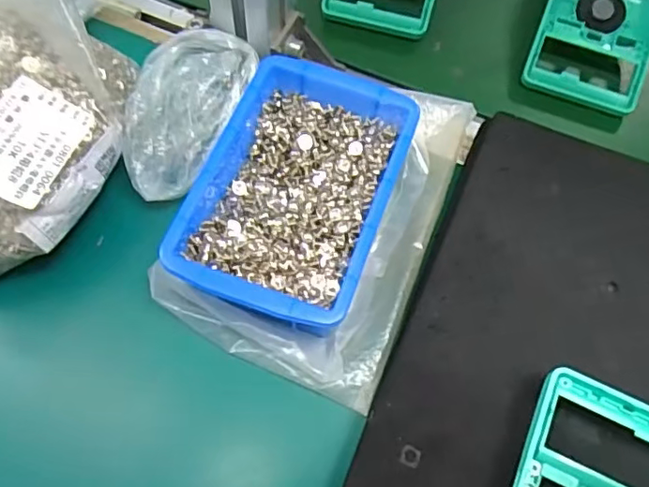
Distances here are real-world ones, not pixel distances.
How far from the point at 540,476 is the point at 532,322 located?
77mm

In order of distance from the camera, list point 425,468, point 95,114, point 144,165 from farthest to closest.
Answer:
point 144,165, point 95,114, point 425,468

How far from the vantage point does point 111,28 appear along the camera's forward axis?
0.402 meters

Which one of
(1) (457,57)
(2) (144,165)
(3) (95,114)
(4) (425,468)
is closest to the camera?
(4) (425,468)

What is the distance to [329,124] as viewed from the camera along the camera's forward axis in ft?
1.115

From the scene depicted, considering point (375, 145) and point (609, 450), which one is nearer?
point (609, 450)

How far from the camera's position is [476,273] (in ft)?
1.005

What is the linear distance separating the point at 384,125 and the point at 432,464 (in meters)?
0.189

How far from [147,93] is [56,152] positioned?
77 mm

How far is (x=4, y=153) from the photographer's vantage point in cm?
27.5

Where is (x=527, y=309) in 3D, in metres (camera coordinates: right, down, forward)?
(0.106, 0.035, 0.298)

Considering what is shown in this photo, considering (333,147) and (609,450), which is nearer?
(609,450)

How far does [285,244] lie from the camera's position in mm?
314

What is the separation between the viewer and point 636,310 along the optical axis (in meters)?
0.303

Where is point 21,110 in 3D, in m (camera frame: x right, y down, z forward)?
(-0.150, -0.066, 0.282)

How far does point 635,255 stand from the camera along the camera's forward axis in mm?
316

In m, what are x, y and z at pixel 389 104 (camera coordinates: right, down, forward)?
(0.038, -0.081, 0.330)

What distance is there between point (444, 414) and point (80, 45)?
0.257 meters

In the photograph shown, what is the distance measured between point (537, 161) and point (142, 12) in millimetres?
298

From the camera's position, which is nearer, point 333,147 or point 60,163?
point 60,163

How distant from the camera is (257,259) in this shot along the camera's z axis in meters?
0.300

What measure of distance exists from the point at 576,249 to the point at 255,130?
0.637 feet

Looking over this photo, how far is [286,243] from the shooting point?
31.5cm
